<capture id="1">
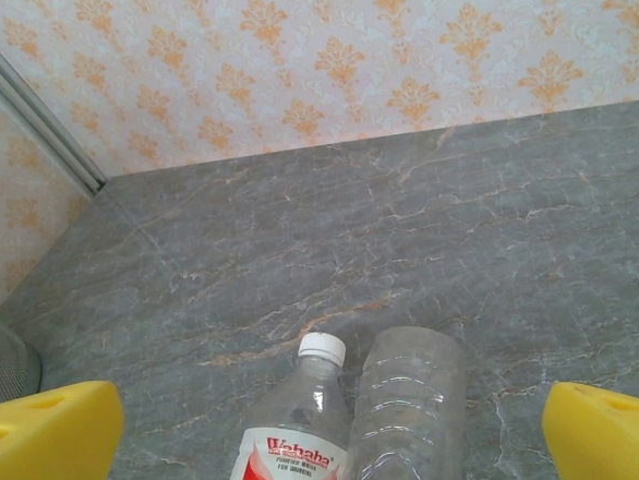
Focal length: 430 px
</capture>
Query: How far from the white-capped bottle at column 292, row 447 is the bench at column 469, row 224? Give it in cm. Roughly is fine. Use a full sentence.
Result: The bench at column 469, row 224 and the white-capped bottle at column 292, row 447 are 24cm apart.
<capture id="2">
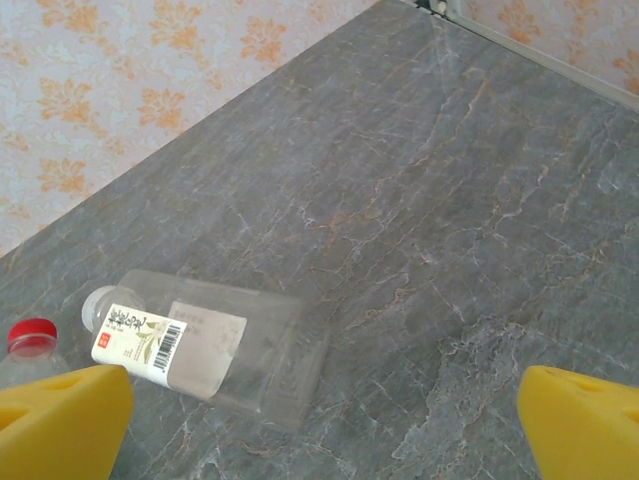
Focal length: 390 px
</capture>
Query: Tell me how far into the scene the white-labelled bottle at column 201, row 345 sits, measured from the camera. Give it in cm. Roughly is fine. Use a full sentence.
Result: From where the picture was taken, the white-labelled bottle at column 201, row 345 is about 22cm away.
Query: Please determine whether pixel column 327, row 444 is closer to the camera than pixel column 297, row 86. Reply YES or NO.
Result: YES
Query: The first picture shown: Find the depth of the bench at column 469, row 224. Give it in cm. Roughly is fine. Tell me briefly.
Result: The depth of the bench at column 469, row 224 is 38cm.
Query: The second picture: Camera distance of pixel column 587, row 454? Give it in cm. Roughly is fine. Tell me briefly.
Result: The depth at pixel column 587, row 454 is 7cm.
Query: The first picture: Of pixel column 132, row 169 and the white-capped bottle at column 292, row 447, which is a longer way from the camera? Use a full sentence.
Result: Of pixel column 132, row 169 and the white-capped bottle at column 292, row 447, the more remote from the camera is pixel column 132, row 169.
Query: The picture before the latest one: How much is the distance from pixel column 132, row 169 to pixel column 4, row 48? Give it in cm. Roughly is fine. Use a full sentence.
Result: The actual distance between pixel column 132, row 169 and pixel column 4, row 48 is close to 23cm.
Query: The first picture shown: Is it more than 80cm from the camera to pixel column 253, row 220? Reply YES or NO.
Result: NO
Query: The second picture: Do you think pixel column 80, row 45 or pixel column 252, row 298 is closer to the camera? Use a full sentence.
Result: Of pixel column 80, row 45 and pixel column 252, row 298, the shallower in depth is pixel column 252, row 298.
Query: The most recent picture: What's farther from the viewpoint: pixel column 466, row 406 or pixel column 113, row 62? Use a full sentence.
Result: Ranking pixel column 466, row 406 and pixel column 113, row 62 by depth, the farther comes out as pixel column 113, row 62.
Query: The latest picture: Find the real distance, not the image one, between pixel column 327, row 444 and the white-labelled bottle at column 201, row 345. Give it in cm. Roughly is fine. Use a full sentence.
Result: A straight line from pixel column 327, row 444 to the white-labelled bottle at column 201, row 345 would be 9cm long.
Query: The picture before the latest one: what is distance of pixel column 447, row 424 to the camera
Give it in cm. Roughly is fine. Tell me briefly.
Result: Pixel column 447, row 424 lies at roughly 21cm from the camera.
